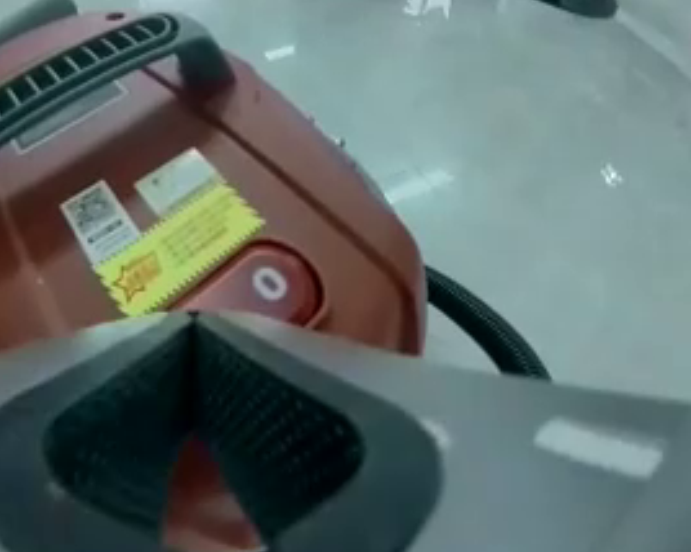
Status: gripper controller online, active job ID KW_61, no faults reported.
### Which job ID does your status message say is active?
The active job ID is KW_61.

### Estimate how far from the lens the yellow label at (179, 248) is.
Roughly 13.0 centimeters.

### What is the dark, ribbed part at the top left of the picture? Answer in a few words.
A carrying handle

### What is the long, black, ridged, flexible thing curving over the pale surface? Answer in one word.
Hose

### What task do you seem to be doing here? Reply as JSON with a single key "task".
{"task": "handling or operating a machine"}

